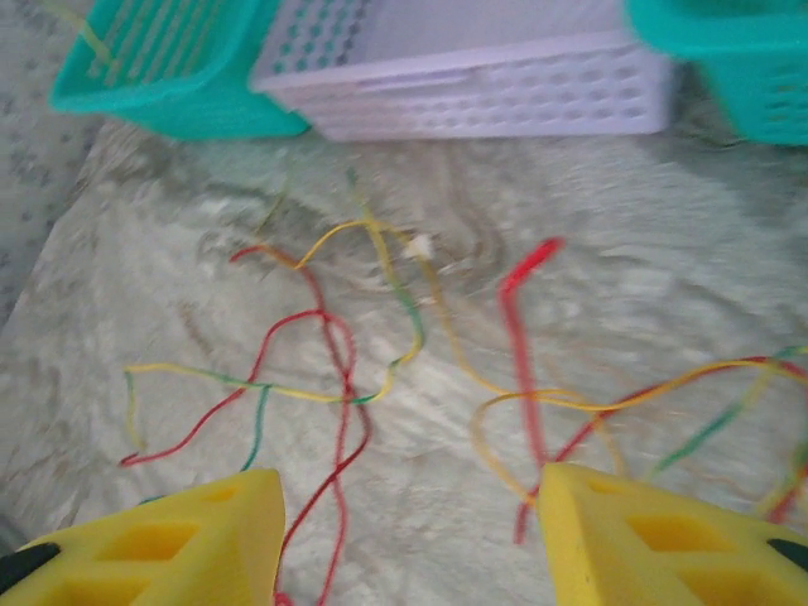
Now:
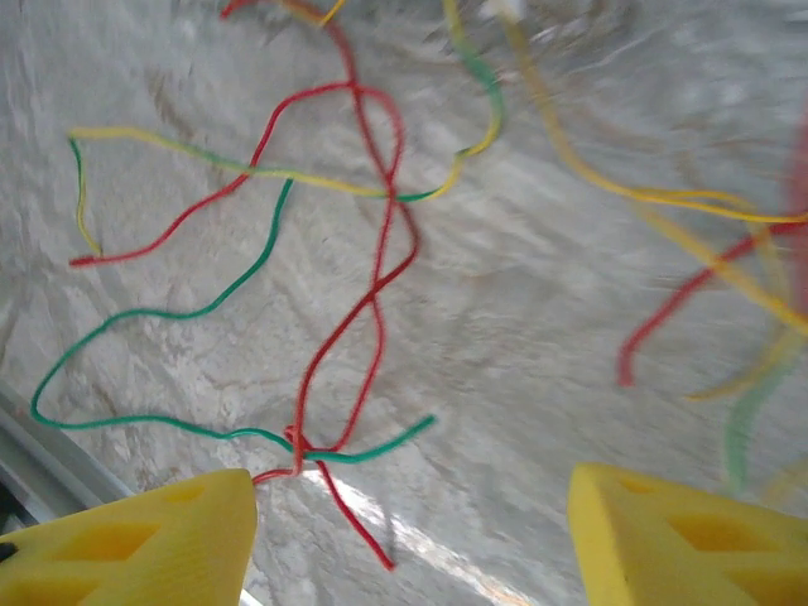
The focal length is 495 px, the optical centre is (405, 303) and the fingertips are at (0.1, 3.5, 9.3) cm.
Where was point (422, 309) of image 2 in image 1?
[378, 486]
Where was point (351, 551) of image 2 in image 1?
out of view
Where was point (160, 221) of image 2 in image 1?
[189, 421]
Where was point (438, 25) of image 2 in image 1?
[376, 264]
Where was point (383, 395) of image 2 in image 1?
[353, 560]
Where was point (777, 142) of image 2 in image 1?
[602, 344]
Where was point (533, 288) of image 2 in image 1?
[454, 464]
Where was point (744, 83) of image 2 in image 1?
[578, 302]
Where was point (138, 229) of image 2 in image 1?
[173, 428]
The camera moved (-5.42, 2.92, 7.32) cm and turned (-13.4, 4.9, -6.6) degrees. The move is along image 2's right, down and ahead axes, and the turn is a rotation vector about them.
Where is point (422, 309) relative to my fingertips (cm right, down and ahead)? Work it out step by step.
Match in image 1: (378, 486)
Lens distortion: small
Corrected for the turn = (378, 486) rotated by (13.4, -4.9, 6.6) degrees = (324, 358)
Parallax in x = 324 - 422 = -98 px
Pixels from centre = 324 - 405 = -81 px
Depth = (focal length · move right - pixels from centre · move ahead) / parallax = (495 · (-5.42) - (-81) · 7.32) / (-98) = (-2682.9 - (-592.92)) / (-98) = -2089.98 / (-98) = 21.3 cm
Right of the camera = (x - centre x) · depth / focal length = (422 - 405) · 21.3 / 495 = 0.7 cm
Down from the camera = (y - centre y) · depth / focal length = (309 - 303) · 21.3 / 495 = 0.3 cm
Offset = (right, down, depth) - fingertips = (0.7, 0.3, 21.3) - (0.1, 3.5, 9.3) = (0.6, -3.2, 12.0) cm
Would the fingertips close on that exact spot? no
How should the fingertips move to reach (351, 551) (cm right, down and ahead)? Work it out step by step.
Match in image 1: out of view, so can't triangulate
Depth by eye ≈ 20.4 cm
Right of the camera = (x - centre x) · depth / focal length = (351 - 405) · 20.4 / 495 = -2.2 cm
Down from the camera = (y - centre y) · depth / focal length = (551 - 303) · 20.4 / 495 = 10.2 cm
Offset = (right, down, depth) - fingertips = (-2.2, 10.2, 20.4) - (0.1, 3.5, 9.3) = (-2.3, 6.7, 11.1) cm
Would the fingertips close on that exact spot? no
